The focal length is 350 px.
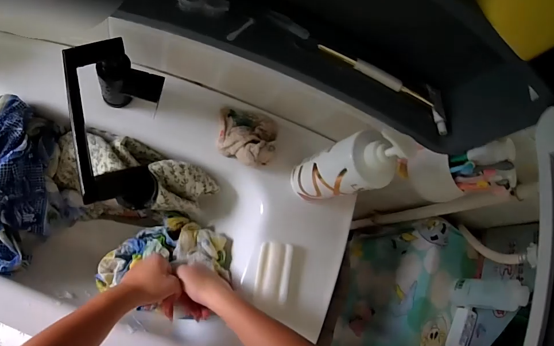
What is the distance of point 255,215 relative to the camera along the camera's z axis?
1.913ft

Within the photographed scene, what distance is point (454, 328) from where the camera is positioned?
2.215 feet

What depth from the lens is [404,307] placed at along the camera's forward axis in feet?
2.33

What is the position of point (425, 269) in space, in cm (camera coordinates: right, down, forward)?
(34.0, 19.5, 71.3)

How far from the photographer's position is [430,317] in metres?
0.68

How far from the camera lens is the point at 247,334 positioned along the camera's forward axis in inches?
16.12

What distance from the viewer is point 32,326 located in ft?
1.29

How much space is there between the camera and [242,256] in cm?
56.8

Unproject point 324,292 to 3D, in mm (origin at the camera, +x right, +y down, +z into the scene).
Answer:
(85, 194, 564)

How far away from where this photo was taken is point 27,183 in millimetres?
434

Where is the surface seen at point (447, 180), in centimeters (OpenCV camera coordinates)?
(27.9, 0.5, 52.2)

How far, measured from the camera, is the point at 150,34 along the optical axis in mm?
477
